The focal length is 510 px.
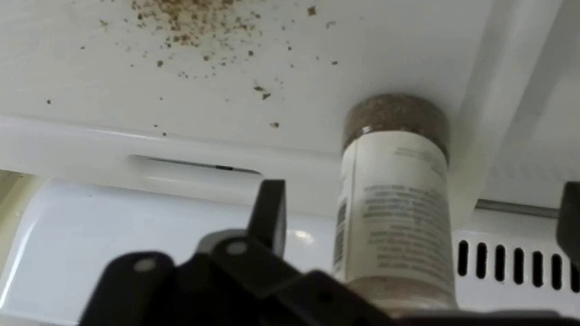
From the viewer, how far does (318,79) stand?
0.201 meters

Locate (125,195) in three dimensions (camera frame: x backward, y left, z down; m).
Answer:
(-0.338, 0.106, 0.021)

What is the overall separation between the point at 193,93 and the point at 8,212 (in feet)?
1.044

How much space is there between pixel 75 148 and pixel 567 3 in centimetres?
24.4

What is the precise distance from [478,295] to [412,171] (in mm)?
149

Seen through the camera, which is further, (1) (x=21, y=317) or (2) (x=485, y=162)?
(1) (x=21, y=317)

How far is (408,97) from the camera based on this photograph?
0.199 meters

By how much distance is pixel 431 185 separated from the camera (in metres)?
0.184

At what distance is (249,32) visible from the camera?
7.44 inches

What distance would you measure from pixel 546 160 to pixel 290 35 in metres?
0.171

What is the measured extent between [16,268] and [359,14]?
0.919 ft

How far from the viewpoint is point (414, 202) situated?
0.176 meters

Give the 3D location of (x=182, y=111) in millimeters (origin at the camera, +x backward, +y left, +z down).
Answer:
(-232, 48, -23)

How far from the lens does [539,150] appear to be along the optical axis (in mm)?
266

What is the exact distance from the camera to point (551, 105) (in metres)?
0.239

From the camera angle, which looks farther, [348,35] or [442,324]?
[348,35]

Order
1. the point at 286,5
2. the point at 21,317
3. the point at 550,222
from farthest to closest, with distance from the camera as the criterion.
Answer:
1. the point at 21,317
2. the point at 550,222
3. the point at 286,5

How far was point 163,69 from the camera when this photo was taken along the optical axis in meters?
0.213

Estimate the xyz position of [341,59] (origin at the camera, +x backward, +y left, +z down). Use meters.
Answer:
(-0.191, -0.020, -0.039)

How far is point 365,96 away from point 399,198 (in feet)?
0.160

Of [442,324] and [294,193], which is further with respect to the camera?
[294,193]

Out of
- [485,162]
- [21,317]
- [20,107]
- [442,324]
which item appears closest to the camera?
[442,324]

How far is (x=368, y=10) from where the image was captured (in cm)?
17.2
